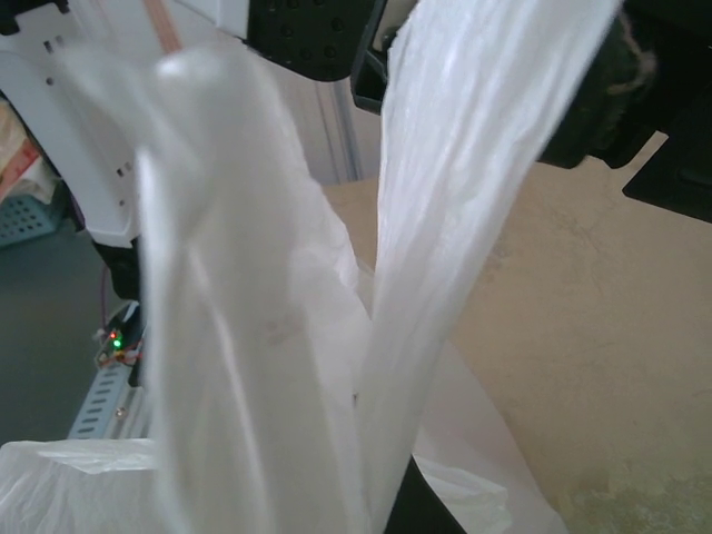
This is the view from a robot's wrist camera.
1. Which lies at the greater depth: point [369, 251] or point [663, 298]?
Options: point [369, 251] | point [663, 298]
point [369, 251]
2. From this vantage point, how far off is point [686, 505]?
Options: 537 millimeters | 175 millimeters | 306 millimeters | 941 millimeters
306 millimeters
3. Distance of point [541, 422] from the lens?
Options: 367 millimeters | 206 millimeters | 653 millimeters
367 millimeters
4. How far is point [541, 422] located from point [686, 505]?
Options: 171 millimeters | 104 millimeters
104 millimeters
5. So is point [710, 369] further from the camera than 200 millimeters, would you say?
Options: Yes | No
Yes
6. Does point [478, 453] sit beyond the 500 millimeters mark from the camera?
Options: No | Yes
No
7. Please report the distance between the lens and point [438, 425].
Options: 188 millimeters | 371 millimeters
371 millimeters
